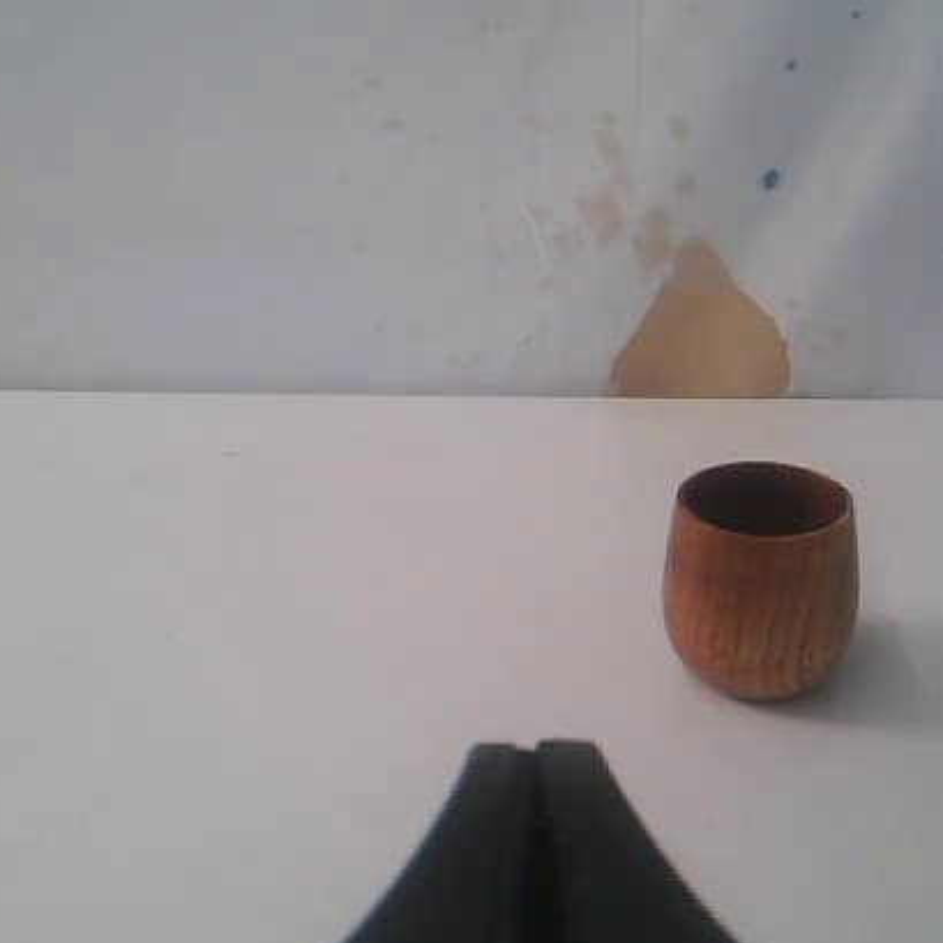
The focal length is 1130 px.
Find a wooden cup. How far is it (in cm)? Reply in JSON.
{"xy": [759, 559], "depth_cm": 41.0}
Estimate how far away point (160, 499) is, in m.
0.629
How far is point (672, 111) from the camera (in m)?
0.652
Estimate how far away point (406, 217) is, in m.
0.697
